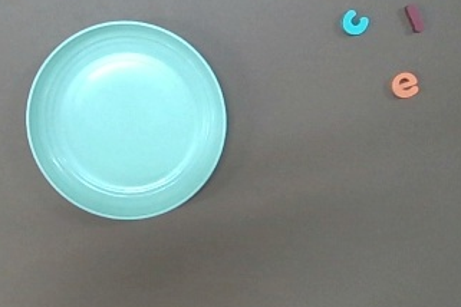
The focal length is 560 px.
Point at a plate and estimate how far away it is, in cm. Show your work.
Location: (127, 121)
Edges: (26, 120), (226, 120)
Size in pixels = 226 − 26 = 200 px
Actual size ≈ 19.7 cm
Distance from the camera = focal length × actual size ÷ size in pixels = 560 × 19.7 ÷ 200 = 55.2 cm
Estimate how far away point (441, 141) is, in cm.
56.1
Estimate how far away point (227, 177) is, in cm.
57.6
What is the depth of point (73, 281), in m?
0.60
